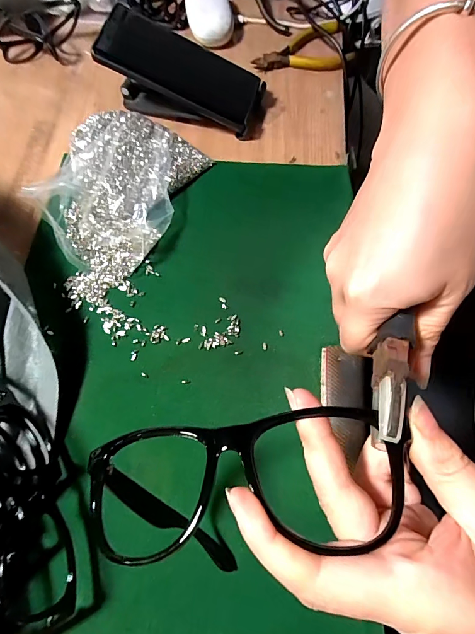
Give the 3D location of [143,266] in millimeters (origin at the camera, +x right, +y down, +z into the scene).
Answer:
(-89, -48, 334)

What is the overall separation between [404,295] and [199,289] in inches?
8.14

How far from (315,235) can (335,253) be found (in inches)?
6.85

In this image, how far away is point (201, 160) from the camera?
368mm

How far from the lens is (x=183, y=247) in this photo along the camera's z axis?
1.116ft

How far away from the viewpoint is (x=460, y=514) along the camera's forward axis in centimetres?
12.9

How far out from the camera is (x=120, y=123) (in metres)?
0.354

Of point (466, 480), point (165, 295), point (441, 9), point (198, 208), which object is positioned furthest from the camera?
point (198, 208)

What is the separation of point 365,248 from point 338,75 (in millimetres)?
384

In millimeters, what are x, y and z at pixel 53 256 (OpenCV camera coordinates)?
(-179, -59, 343)

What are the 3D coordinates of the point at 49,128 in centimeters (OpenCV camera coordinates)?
(-21.7, -21.7, 40.5)

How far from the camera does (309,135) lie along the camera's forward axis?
1.273 feet

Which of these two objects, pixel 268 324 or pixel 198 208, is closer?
pixel 268 324

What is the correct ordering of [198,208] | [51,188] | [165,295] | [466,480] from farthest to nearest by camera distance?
[198,208]
[165,295]
[51,188]
[466,480]

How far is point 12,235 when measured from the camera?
1.146ft

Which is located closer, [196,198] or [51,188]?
[51,188]

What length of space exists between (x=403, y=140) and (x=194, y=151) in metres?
0.256

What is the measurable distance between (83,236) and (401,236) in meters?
0.295

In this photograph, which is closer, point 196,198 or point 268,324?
point 268,324

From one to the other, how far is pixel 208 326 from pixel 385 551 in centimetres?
21.7

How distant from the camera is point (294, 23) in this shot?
455mm

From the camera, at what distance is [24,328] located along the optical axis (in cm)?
30.1

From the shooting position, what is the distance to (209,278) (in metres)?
0.329
